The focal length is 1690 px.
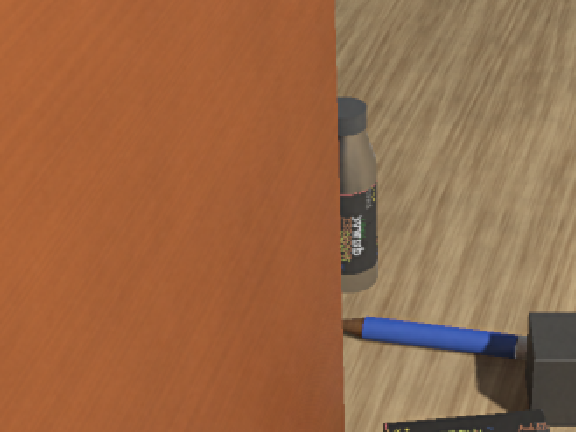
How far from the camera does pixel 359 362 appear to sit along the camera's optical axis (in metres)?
1.08

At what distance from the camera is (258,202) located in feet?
2.42

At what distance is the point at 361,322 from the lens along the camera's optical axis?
1093 mm

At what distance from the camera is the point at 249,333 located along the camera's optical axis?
2.443 feet

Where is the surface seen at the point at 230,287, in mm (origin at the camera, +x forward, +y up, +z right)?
(706, -30, -24)

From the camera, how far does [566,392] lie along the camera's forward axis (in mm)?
999

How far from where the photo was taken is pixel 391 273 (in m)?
1.17

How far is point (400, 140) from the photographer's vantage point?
4.360ft

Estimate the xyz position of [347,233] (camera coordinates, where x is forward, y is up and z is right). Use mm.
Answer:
(1122, -12, 40)

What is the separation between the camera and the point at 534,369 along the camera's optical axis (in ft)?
3.25
